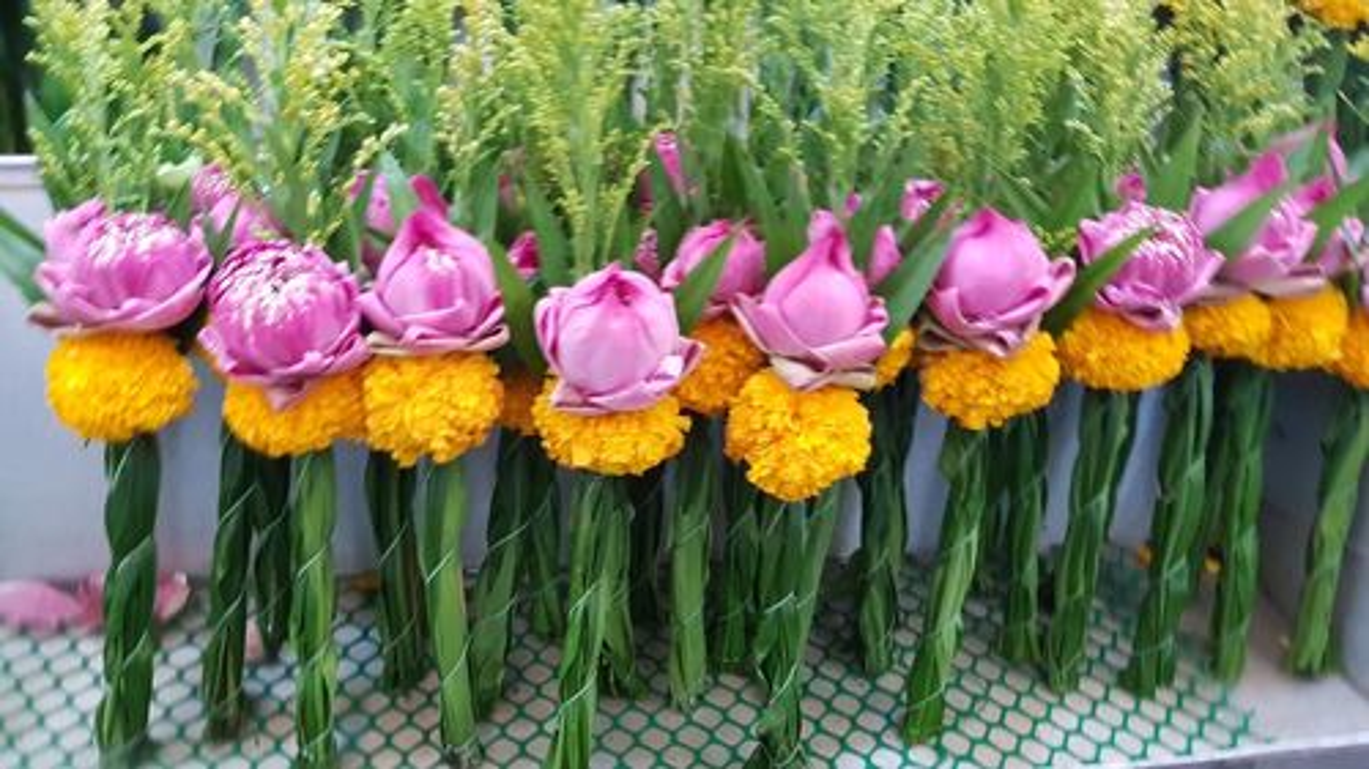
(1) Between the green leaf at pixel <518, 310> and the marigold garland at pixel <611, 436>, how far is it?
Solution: around 0.058 metres
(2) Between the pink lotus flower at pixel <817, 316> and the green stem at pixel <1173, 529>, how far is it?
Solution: around 0.242 metres
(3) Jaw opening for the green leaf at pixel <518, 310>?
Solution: around 0.012 metres
